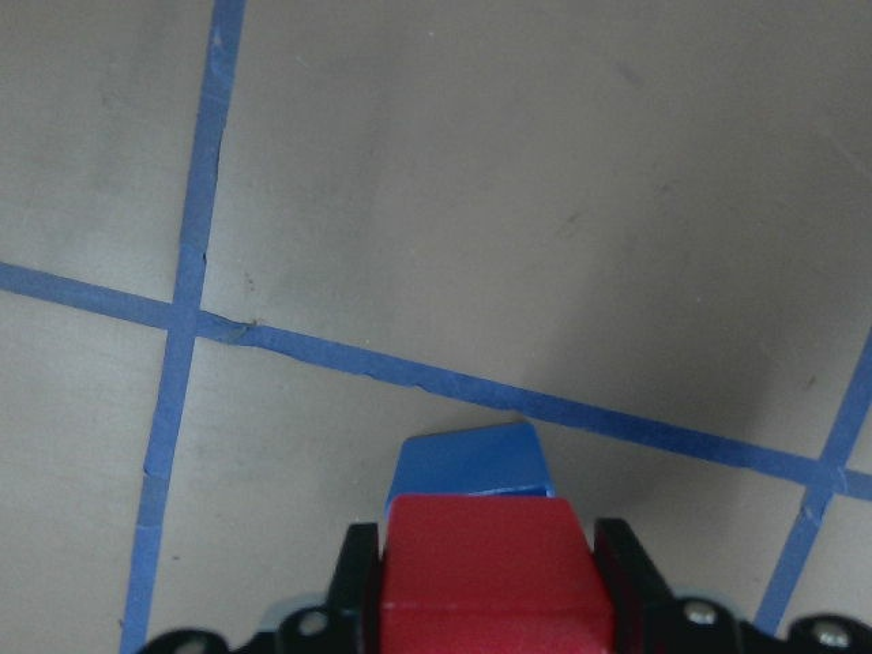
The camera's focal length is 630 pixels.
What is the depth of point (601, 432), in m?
0.23
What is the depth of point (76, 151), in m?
0.21
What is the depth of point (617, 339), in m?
0.22
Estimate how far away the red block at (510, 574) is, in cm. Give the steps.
Actual size ≈ 4.7 cm
Opposite edges: (384, 574), (597, 574)
Size in pixels = 597 - 384 = 213 px
Distance from the camera = focal length * actual size / size in pixels = 630 * 4.7 / 213 = 13.9 cm
